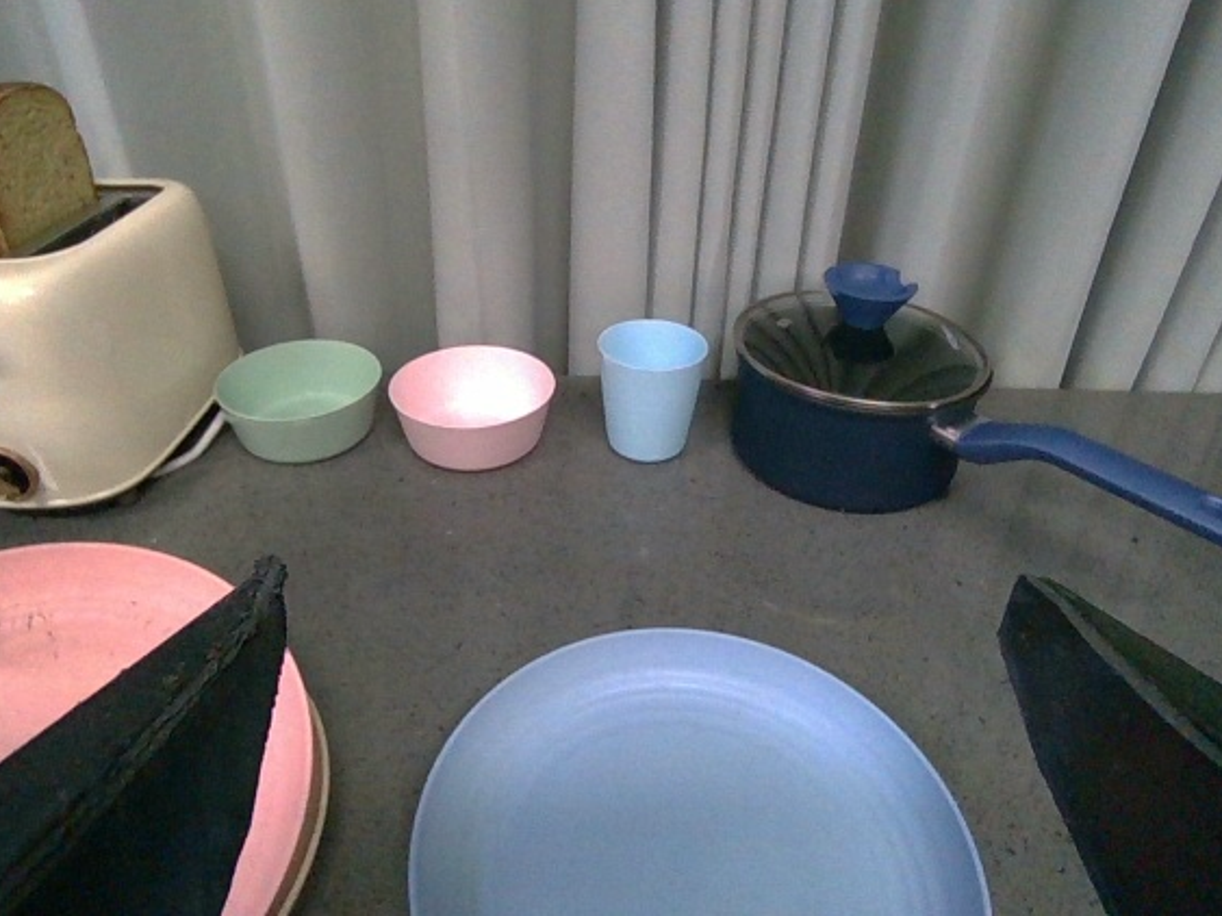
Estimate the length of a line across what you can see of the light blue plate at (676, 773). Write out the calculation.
Real size ≈ 21.1 cm
Edge pixels: (430, 772), (936, 772)
Apparent size = 936 − 430 = 506 px
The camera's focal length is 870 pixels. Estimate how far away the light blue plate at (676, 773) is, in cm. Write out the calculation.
Depth = focal length × real size / apparent size = 870 × 21.1 / 506 = 36.3 cm
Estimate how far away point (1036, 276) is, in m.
0.660
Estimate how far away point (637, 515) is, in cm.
55.8
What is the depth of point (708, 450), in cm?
62.0
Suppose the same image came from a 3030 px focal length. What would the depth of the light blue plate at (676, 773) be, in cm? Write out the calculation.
Depth = focal length × real size / apparent size = 3030 × 21.1 / 506 = 126.3 cm
